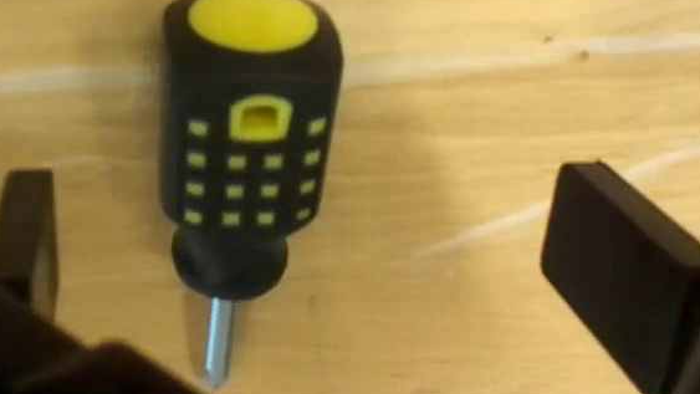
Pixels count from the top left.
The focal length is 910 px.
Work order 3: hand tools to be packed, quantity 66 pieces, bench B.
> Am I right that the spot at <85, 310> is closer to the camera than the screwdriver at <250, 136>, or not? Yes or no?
No
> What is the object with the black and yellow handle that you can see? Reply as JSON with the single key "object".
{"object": "screwdriver"}
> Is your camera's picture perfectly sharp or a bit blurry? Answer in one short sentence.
The picture is a bit blurry.
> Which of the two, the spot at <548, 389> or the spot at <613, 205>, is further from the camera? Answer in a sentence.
The spot at <548, 389> is deeper.
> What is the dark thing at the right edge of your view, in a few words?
A black gripper finger
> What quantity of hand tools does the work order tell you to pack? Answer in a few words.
66 pieces
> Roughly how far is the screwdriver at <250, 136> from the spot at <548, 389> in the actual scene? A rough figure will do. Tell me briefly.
~13 centimetres
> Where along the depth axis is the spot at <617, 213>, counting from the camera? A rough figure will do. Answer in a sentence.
It's about 15 centimetres away.
